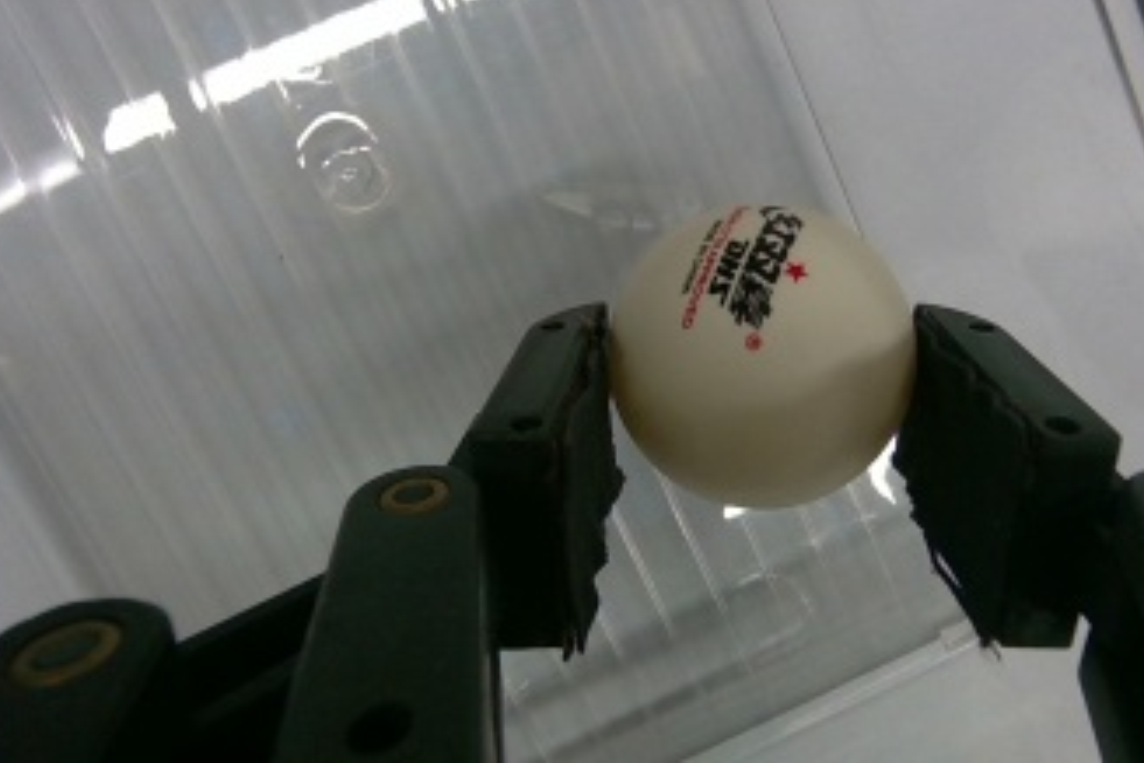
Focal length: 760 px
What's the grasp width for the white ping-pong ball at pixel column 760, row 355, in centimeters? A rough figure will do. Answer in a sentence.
It's about 4 centimeters across.
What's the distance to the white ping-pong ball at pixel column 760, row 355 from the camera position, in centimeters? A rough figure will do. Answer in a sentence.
It's 9 centimeters away.
